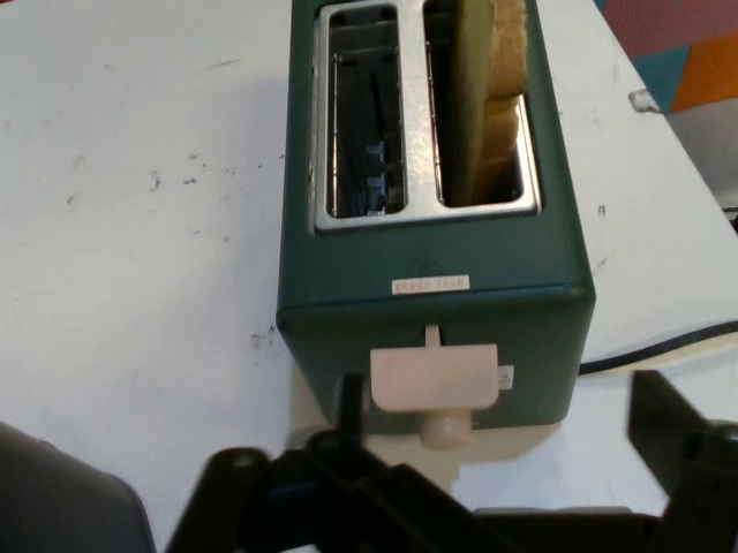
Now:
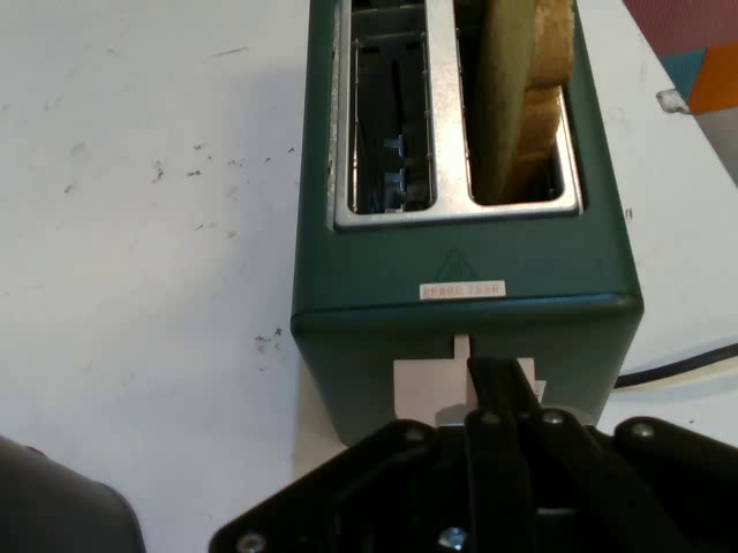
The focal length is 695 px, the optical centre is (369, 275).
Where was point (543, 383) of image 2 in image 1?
[511, 368]
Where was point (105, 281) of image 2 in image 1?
[107, 286]
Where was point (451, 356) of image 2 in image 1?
[422, 345]
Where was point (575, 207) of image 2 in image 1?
[534, 207]
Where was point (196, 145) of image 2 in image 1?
[191, 155]
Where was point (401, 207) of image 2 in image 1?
[383, 210]
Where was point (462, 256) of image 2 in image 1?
[431, 254]
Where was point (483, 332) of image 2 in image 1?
[451, 322]
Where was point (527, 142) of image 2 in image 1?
[489, 148]
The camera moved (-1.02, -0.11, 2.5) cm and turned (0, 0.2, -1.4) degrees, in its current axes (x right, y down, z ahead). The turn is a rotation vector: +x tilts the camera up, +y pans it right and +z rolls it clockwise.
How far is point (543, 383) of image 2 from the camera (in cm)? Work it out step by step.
Match in image 1: (511, 368)
Lens distortion: small
Corrected for the turn = (511, 368) rotated by (0, -0.2, 1.4) degrees = (506, 371)
Shift in x = 506 - 543 = -37 px
Pixels from centre = 506 - 369 = 137 px
Depth = (focal length × move right - pixels from centre × move ahead) / shift = (695 × (-1.02) - 137 × 2.5) / (-37) = (-708.9 - 342.5) / (-37) = -1051.4 / (-37) = 28.4 cm
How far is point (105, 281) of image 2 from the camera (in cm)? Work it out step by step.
Match in image 1: (107, 286)
Lens distortion: small
Corrected for the turn = (107, 286) rotated by (0, -0.2, 1.4) degrees = (104, 280)
Shift in x = 104 - 105 = -1 px, too small to triangulate
Estimated depth ≈ 47.5 cm
